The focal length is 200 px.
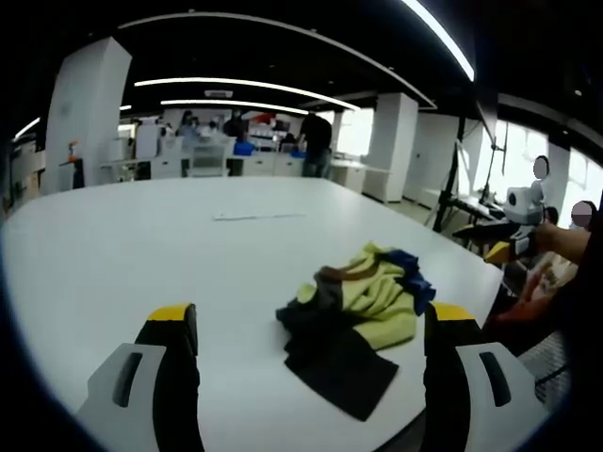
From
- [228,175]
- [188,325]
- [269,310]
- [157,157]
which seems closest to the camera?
[188,325]

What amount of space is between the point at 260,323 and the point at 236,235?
0.846ft

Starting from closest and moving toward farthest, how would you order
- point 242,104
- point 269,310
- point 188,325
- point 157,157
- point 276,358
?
1. point 188,325
2. point 276,358
3. point 269,310
4. point 157,157
5. point 242,104

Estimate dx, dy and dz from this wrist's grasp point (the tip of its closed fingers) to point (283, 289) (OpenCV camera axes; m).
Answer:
(-0.041, 0.060, 0.187)

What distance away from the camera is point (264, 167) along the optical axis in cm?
238.4

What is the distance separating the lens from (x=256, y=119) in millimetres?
5417

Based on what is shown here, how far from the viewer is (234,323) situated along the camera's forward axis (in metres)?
0.229

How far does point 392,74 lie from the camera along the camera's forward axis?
8.910 ft

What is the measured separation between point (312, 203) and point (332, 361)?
0.625 m

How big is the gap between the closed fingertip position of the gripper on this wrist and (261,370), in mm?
136

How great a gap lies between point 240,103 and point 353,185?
4772mm

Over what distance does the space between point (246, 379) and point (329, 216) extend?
55.8 cm

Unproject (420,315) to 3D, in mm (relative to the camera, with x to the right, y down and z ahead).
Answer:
(189, 161, 277)

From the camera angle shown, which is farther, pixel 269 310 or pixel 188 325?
pixel 269 310

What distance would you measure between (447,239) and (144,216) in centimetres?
102.2

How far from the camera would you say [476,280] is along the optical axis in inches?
14.93

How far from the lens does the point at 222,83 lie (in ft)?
14.192

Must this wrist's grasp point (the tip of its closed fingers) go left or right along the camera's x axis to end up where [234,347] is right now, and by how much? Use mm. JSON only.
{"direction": "left", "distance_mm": 89}

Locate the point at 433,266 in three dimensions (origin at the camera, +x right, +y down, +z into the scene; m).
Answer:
(0.318, 0.114, 0.436)

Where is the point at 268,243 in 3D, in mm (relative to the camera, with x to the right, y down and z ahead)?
(-95, 49, 444)

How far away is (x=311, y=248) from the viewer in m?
0.452

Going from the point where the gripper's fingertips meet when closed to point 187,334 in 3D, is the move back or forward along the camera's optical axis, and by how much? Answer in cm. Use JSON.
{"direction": "back", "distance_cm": 5.5}

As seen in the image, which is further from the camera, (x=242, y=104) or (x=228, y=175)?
(x=242, y=104)

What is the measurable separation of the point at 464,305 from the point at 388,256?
208 millimetres

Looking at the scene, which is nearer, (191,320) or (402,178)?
(191,320)

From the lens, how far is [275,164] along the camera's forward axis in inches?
96.56

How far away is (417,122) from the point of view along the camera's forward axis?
14.309 ft
